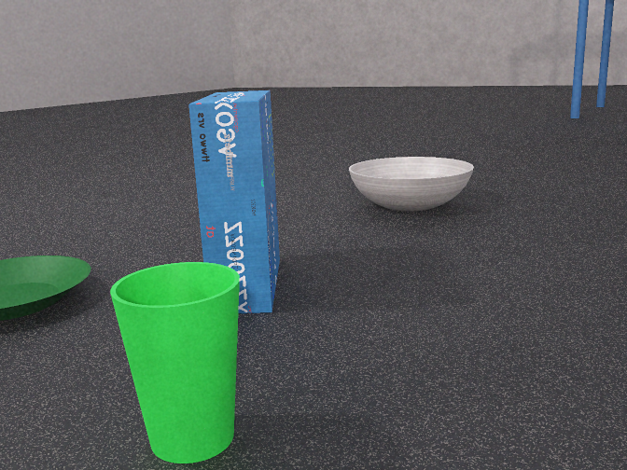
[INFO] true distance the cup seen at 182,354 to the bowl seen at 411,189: 61 cm
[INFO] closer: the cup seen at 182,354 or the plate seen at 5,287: the cup
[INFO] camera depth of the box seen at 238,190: 58 cm
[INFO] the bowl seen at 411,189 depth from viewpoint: 92 cm
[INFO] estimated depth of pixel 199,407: 38 cm
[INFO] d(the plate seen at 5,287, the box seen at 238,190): 32 cm
